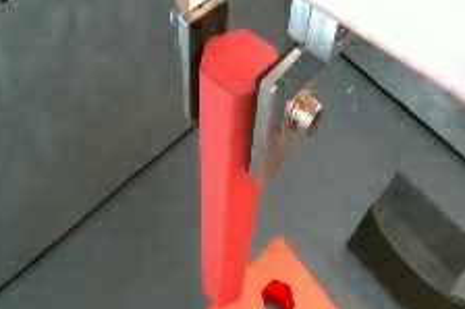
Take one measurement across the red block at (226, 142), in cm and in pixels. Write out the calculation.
True span ≈ 15.6 cm
Opposite edges: (206, 291), (242, 33)
Span in the image = √((242 − 206)² + (291 − 33)²) = 260 px
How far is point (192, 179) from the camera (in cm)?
46.3
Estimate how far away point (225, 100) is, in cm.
12.7
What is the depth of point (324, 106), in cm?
53.1
